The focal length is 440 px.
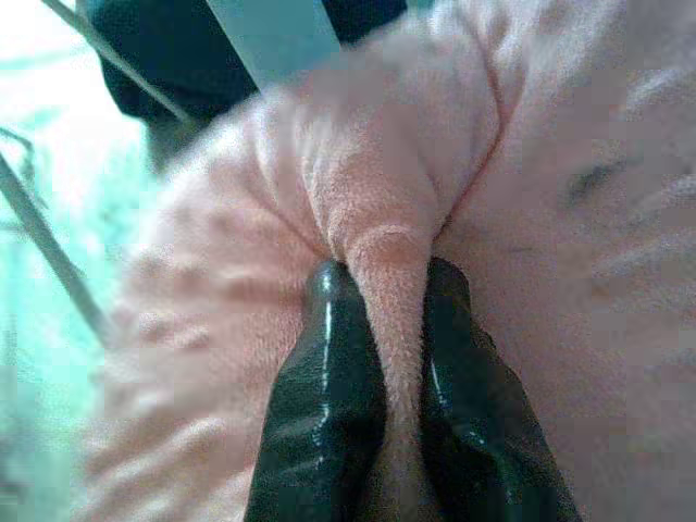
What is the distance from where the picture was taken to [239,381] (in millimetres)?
91

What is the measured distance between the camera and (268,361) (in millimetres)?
93

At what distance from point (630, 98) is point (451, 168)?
4.2 cm

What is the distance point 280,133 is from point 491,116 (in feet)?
0.175

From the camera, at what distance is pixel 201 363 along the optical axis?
9.6cm

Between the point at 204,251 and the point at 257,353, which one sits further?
the point at 204,251

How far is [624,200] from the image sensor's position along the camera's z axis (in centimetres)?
9.3

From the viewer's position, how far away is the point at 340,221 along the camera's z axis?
80 millimetres

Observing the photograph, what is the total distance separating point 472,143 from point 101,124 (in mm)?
964

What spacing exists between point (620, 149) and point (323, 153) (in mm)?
64

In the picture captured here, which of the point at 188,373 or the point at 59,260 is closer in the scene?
the point at 188,373

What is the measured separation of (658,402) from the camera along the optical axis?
3.04 inches

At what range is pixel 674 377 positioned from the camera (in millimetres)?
78

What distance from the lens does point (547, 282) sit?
92 millimetres

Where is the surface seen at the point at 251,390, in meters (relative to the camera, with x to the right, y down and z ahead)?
(-0.020, 0.026, 0.090)

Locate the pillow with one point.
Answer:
(521, 216)

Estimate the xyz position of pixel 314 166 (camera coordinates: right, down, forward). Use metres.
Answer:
(-0.008, -0.021, 0.097)

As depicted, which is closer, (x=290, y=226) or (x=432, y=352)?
(x=432, y=352)
